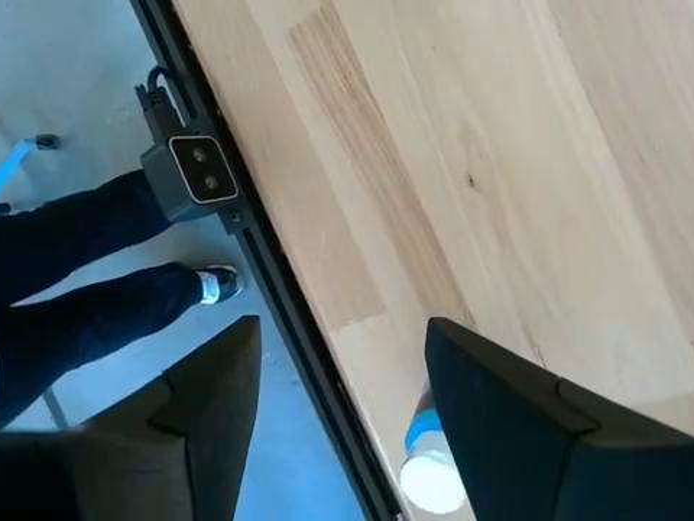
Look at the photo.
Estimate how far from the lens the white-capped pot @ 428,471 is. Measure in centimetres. 20.2
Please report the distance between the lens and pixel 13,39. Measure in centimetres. 141.3
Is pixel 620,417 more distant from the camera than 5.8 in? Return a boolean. false
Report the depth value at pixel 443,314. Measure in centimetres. 28.7
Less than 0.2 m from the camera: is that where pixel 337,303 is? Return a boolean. false
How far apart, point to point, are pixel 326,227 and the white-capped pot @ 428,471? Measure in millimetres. 154
